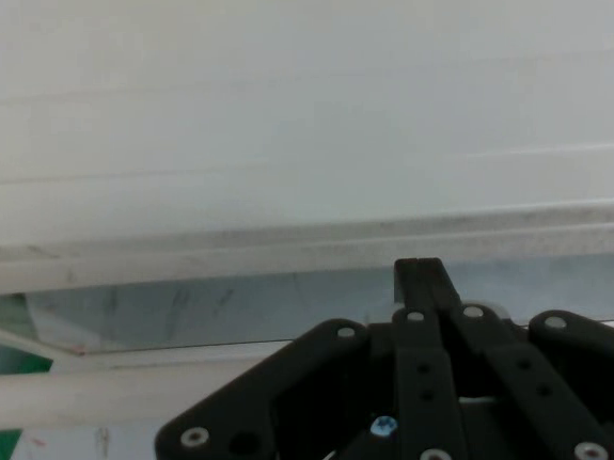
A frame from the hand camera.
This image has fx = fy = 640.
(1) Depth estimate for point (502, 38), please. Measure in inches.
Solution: Its depth is about 8.9 inches.
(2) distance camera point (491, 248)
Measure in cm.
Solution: It's 22.3 centimeters away.
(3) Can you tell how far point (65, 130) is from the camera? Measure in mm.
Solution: Approximately 227 millimeters.
